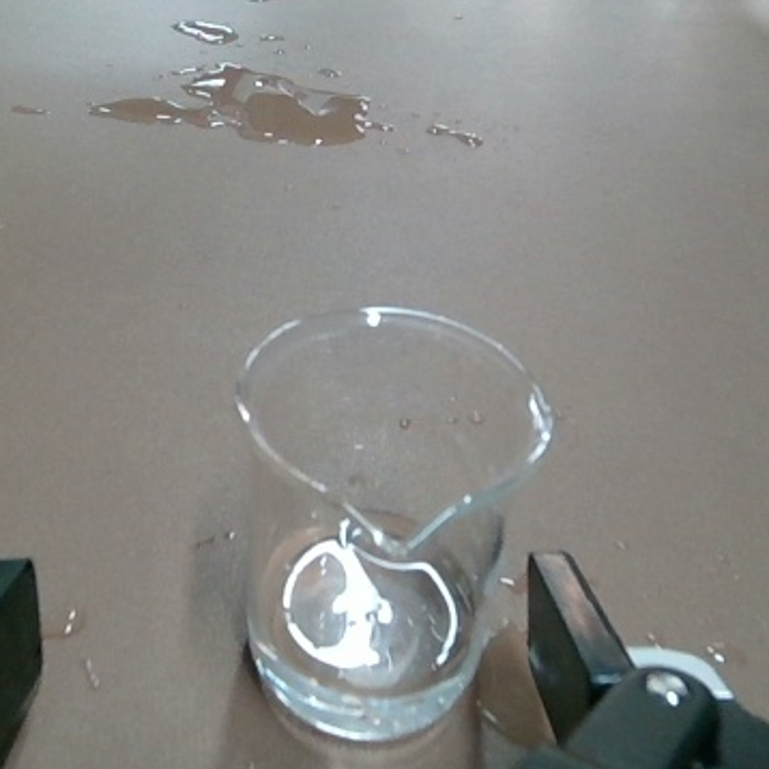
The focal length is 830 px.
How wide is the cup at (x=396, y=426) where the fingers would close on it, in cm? 5.9 cm, roughly.
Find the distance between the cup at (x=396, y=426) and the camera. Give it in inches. The camera is 8.8 in from the cup at (x=396, y=426).
